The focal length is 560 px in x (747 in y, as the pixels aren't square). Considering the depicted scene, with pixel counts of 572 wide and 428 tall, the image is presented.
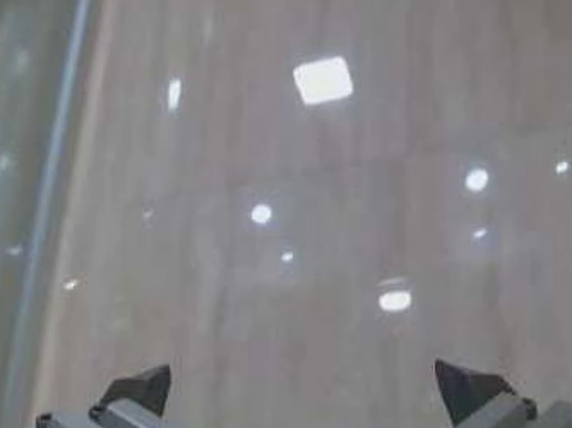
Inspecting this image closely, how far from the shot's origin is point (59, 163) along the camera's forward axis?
43.24 inches

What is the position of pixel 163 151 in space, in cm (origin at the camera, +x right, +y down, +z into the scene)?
(-22.3, -8.7, 103.2)

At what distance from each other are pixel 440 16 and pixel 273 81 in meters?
0.296

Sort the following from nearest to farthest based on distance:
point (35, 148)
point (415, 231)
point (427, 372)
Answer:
1. point (427, 372)
2. point (415, 231)
3. point (35, 148)

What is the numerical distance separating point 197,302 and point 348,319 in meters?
0.246

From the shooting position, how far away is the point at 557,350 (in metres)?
0.662

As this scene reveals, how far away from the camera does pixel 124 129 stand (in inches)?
42.91

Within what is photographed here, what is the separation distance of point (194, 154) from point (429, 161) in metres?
0.412

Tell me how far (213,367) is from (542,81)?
570mm

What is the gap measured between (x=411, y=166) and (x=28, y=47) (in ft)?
2.587

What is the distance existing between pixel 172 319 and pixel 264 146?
0.866 ft

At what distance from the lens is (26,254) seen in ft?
3.346

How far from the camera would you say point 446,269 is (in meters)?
0.751

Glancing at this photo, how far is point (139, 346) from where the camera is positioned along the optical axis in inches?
34.69

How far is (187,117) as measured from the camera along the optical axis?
41.02 inches

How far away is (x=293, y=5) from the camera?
3.426ft

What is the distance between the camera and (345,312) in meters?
0.779

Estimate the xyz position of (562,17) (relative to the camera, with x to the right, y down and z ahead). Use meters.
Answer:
(0.416, -0.220, 0.834)

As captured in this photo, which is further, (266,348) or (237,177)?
(237,177)

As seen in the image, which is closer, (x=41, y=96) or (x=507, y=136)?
(x=507, y=136)

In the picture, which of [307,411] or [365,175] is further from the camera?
[365,175]

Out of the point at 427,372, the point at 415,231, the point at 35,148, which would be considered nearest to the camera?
the point at 427,372

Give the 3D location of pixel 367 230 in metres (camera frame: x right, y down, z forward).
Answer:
(0.120, 0.018, 0.819)
